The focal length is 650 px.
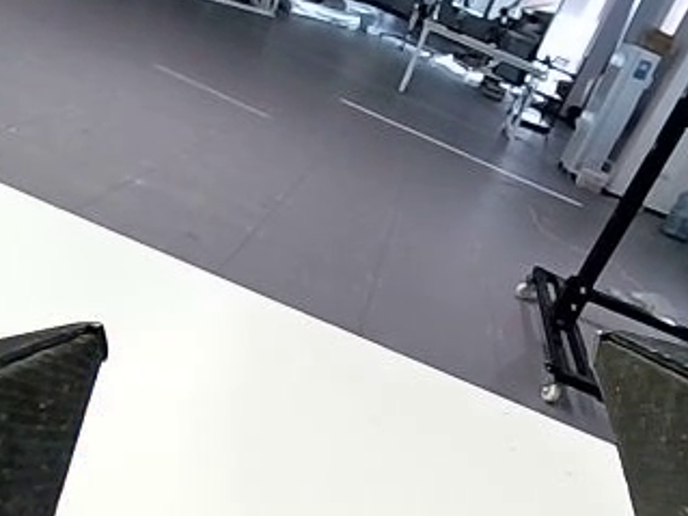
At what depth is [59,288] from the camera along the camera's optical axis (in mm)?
433

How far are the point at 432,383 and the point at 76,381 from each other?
41.9 centimetres

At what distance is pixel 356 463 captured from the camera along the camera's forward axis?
38.2 centimetres

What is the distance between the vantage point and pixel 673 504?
75mm

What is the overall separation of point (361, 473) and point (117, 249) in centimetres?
25.9

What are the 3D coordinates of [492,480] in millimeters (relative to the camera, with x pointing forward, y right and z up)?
(411, 96, -143)

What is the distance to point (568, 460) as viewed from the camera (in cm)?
46.1

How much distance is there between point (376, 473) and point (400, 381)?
108mm

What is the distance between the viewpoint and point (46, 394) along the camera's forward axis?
8.2 centimetres

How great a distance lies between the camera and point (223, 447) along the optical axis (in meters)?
0.355

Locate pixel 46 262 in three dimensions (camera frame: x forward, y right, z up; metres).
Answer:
(0.454, -0.203, -0.004)

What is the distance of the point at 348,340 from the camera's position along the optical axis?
0.500 metres

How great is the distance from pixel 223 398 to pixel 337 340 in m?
0.126

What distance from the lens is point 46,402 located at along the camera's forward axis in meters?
0.082

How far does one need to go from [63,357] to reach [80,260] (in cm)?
41.4

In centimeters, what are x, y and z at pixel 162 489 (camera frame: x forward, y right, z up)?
(31.5, -8.8, -11.2)

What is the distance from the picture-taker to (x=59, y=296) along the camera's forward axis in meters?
0.423
